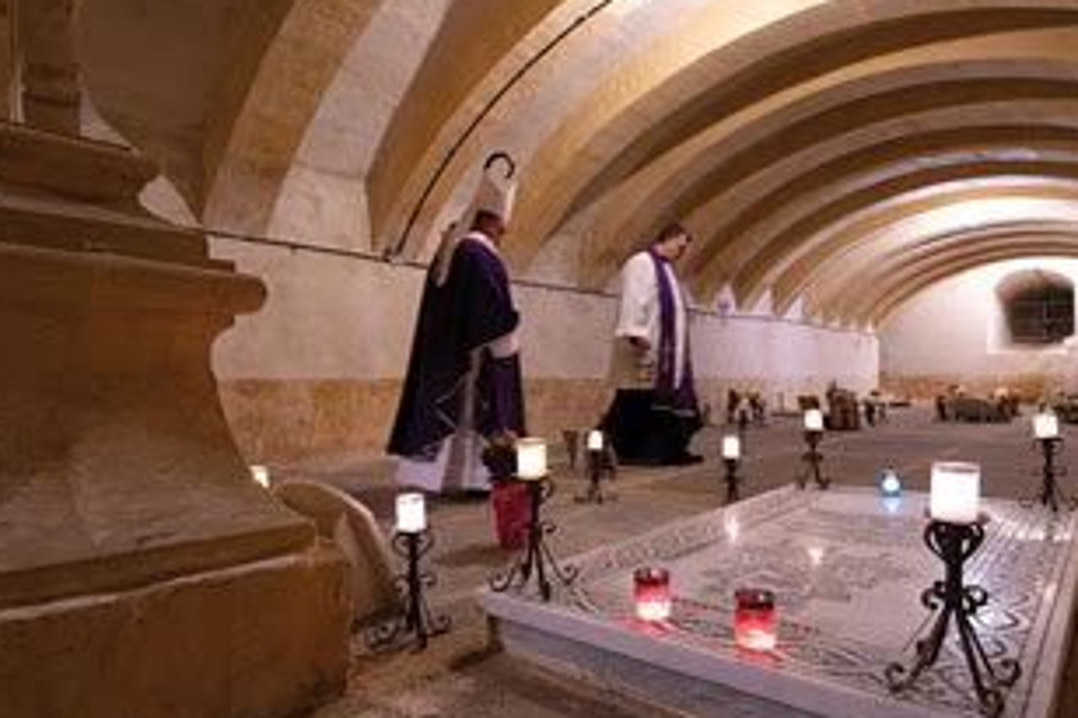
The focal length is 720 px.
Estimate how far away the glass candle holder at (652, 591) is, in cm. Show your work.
Edges: (652, 566), (652, 624)
True size ≈ 19.1 cm
Size in the image = 624 - 566 = 58 px
Depth = focal length × true size / size in the image = 720 × 19.1 / 58 = 237.1 cm
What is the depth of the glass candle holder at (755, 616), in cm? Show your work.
Edges: (755, 587), (755, 652)
True size ≈ 19.2 cm
Size in the image = 652 - 587 = 65 px
Depth = focal length × true size / size in the image = 720 × 19.2 / 65 = 212.7 cm
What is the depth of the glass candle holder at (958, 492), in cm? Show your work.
Edges: (954, 460), (954, 523)
True size ≈ 16.9 cm
Size in the image = 523 - 460 = 63 px
Depth = focal length × true size / size in the image = 720 × 16.9 / 63 = 193.1 cm
